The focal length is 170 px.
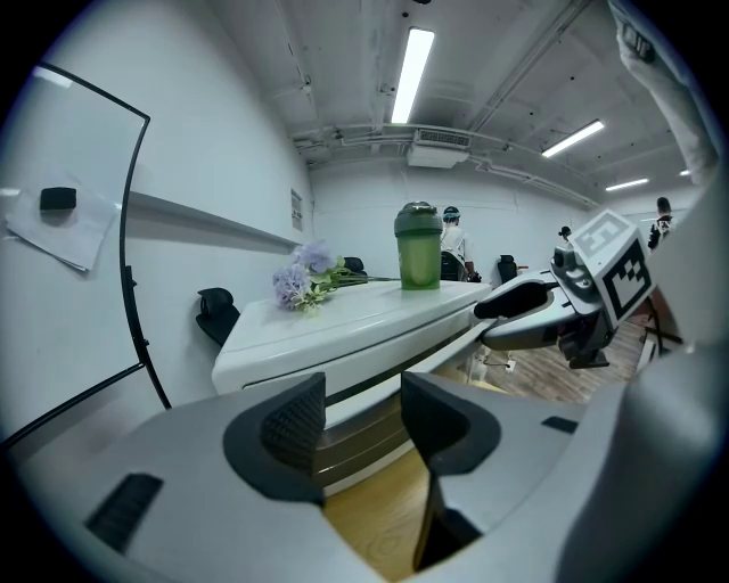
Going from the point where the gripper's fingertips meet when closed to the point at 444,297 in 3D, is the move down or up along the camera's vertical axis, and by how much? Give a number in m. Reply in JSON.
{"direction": "up", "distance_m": 0.042}

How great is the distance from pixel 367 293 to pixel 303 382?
0.703ft

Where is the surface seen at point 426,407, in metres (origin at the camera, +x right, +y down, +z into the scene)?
(0.035, 0.063, 0.079)

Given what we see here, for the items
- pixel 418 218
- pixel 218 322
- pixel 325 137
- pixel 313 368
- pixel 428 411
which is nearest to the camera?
pixel 428 411

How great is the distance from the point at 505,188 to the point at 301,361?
15.521ft

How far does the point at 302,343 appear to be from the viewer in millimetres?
129

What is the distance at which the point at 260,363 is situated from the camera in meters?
0.11

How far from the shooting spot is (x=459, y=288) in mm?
283

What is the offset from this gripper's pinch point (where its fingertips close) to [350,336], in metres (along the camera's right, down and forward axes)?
(-0.018, -0.014, 0.032)

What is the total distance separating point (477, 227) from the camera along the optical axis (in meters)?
2.92

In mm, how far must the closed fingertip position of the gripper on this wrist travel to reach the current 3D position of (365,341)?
41

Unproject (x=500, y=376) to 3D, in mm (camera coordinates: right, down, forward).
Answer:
(1297, 811, 1255)

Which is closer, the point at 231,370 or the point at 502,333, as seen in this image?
the point at 231,370

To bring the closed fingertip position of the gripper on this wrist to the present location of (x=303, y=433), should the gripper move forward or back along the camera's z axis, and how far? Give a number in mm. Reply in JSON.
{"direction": "back", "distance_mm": 32}

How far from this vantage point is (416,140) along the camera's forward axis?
2051 millimetres

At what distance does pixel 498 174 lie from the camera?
108.06 inches

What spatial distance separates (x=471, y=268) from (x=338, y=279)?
1.71 m

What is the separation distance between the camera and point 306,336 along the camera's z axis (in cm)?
14.1

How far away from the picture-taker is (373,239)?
3.00 metres

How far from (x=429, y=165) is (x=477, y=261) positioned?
204.3cm

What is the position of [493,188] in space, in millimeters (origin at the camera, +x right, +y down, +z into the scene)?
(2785, -2156, 2800)

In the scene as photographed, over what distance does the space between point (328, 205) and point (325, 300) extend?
10.276ft

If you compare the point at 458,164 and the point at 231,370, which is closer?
the point at 231,370

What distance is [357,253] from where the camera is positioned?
3.03 metres

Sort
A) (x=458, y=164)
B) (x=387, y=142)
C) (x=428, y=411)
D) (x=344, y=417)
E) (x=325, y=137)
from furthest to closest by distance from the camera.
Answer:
(x=458, y=164) → (x=387, y=142) → (x=325, y=137) → (x=344, y=417) → (x=428, y=411)

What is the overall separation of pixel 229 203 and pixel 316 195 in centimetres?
225.6

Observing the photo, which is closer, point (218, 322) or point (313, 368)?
point (313, 368)
